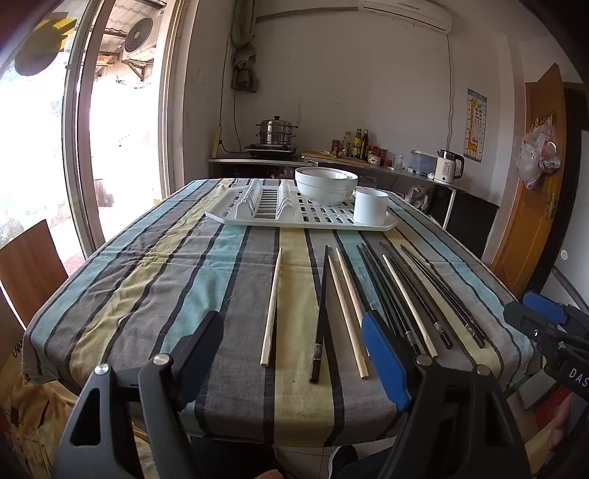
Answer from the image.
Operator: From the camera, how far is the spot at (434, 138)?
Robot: 144.6 centimeters
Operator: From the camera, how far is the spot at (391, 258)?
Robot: 33.7 centimeters
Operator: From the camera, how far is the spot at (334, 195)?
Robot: 49.0 centimeters
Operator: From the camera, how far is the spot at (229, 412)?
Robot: 12.7 centimeters
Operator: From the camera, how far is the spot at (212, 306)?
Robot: 22.2 centimeters
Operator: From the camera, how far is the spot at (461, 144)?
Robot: 139.9 centimeters
